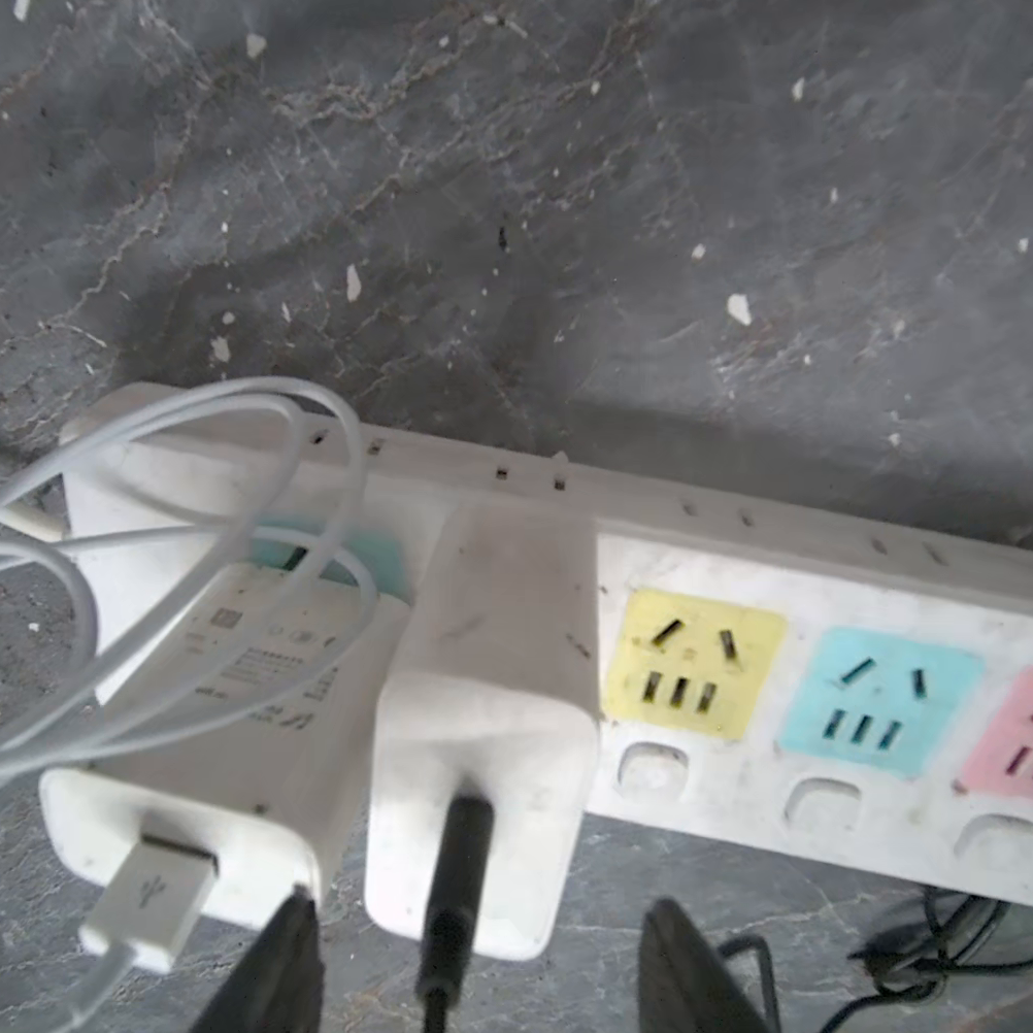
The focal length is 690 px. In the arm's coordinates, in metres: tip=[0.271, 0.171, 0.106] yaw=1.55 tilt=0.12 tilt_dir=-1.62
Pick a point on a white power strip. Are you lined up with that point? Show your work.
White power strip: pixel (872, 557)
Spot straight below the gripper: (492, 928)
Offset right in the image ≈ 0.073 m
Offset up in the image ≈ 0.017 m
Image right, in the arm's axes = (cos(yaw), sin(yaw)) = (cos(1.55), sin(1.55)) = (0.021, 1.000)
Image up, in the arm's axes = (-sin(yaw), cos(yaw)) = (-1.000, 0.021)
Move = offset right × image right + offset up × image up = 0.073 × (0.021, 1.000) + 0.017 × (-1.000, 0.021) = (-0.015, 0.073) m
Goal = tip + move = (0.271, 0.171) + (-0.015, 0.073) = (0.256, 0.244) m
Distance to move = √((-0.015)² + 0.073²) = 0.075 m
Lined up (within 0.02 m)? 0.075 ≥ 0.02, so no
